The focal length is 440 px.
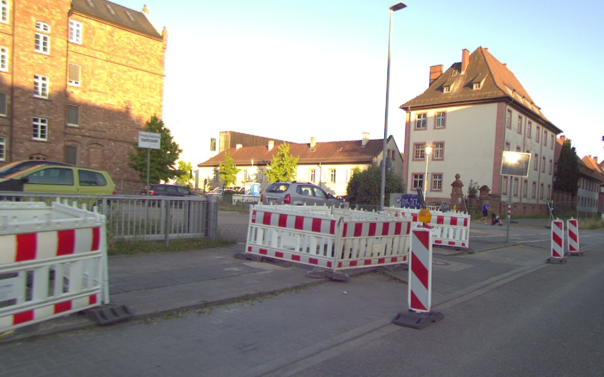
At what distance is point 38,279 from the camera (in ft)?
19.9

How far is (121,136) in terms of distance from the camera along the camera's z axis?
46.3 meters

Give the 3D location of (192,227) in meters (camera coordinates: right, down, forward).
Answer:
(-2.70, 0.93, 10.75)

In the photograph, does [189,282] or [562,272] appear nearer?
[189,282]

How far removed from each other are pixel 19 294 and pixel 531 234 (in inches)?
861

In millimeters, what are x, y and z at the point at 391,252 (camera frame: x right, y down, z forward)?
(1817, 1247, 8803)

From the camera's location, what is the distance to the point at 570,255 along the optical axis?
14.2 meters

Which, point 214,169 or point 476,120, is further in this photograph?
point 214,169

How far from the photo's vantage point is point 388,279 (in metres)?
8.35

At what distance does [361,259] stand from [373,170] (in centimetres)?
1273

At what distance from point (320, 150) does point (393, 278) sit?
175 feet

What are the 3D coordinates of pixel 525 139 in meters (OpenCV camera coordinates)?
(24.57, -5.18, 48.64)

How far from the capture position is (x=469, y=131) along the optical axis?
45.7m

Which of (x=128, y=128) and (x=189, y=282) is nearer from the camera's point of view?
(x=189, y=282)

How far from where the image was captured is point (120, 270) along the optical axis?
7224 mm

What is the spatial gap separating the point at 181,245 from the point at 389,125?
31.4 ft

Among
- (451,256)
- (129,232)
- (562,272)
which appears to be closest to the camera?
(129,232)

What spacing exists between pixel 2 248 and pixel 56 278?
2857 mm

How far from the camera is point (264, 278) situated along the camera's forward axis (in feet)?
24.1

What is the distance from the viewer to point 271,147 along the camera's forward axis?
228 ft

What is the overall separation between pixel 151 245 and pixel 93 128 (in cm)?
3960

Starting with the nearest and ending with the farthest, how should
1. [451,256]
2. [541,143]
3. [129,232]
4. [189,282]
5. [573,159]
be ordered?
1. [189,282]
2. [129,232]
3. [451,256]
4. [541,143]
5. [573,159]

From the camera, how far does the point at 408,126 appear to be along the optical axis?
50473 millimetres
